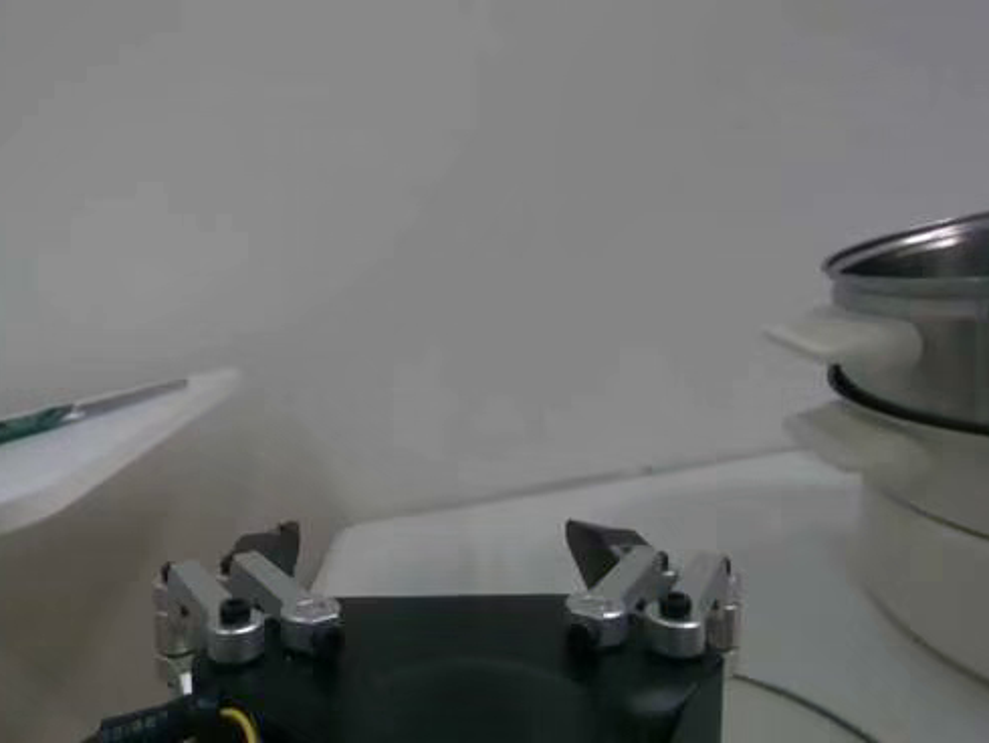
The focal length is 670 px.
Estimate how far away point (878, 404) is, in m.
0.349
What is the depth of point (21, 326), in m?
0.691
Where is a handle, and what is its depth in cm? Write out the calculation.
Position in the image: (834, 336)
Endpoints: (777, 325), (921, 353)
Size in pixels = √((921 - 777)² + (353 - 325)²) = 147 px
Real size ≈ 7.3 cm
Depth = focal length · real size / size in pixels = 670 · 7.3 / 147 = 33.3 cm
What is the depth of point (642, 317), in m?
0.658
